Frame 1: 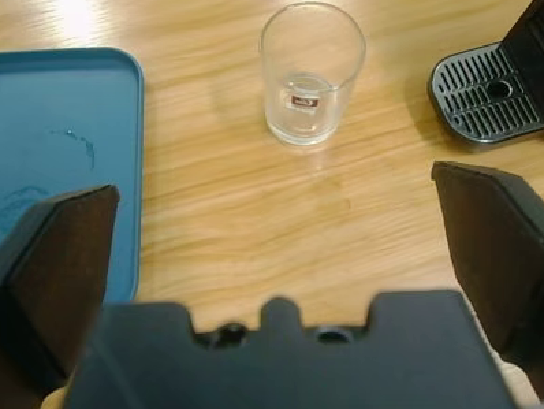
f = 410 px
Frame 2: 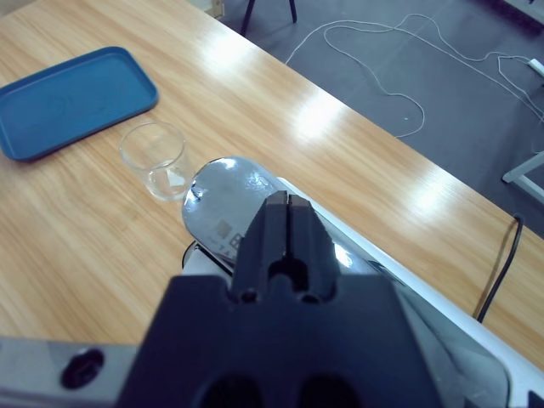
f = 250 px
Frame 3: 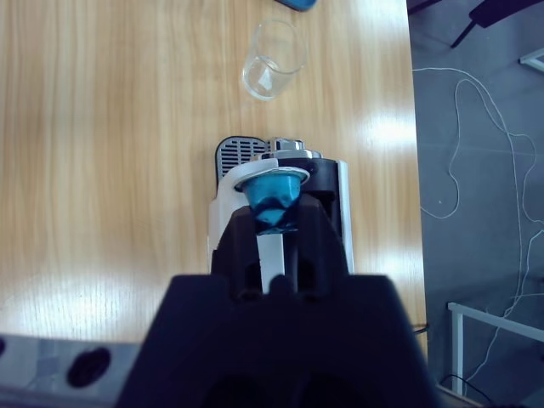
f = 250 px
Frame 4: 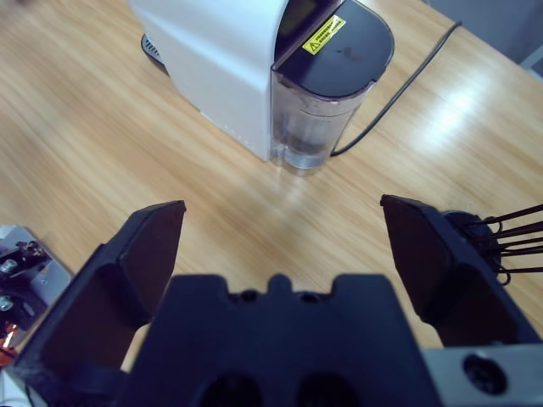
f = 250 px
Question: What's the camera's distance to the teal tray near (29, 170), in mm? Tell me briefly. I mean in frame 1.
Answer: Around 328 millimeters.

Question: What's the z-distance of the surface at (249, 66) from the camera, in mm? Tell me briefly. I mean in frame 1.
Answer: Somewhere near 365 millimeters.

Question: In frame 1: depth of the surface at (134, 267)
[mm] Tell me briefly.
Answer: It's about 300 millimeters away.

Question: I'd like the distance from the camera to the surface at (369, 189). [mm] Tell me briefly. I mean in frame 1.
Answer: Around 330 millimeters.

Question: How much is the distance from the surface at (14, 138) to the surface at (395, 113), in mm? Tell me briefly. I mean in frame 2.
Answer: Roughly 1672 millimeters.

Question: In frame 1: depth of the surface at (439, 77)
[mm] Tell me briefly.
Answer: I'd say 334 millimeters.

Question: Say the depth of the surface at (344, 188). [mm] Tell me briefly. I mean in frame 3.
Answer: 197 millimeters or so.

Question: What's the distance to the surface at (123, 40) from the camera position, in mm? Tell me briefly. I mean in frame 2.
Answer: The depth is 472 millimeters.

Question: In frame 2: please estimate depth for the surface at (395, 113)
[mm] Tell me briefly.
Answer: 1519 millimeters or so.

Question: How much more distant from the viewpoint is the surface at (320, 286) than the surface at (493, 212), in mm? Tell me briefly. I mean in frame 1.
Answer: The surface at (320, 286) sits 213 millimeters further back.

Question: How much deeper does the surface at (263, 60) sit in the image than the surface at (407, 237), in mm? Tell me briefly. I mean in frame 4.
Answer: 95 millimeters farther.

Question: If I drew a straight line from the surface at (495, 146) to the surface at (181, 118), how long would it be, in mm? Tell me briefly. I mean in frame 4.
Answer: Around 474 millimeters, point to point.

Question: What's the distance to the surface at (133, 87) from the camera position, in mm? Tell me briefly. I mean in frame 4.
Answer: It's about 375 millimeters away.

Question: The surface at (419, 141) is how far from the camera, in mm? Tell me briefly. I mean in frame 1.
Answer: I'd estimate 344 millimeters.

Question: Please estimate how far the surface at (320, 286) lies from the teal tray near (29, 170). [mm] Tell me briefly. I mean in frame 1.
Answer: Just about 250 millimeters.

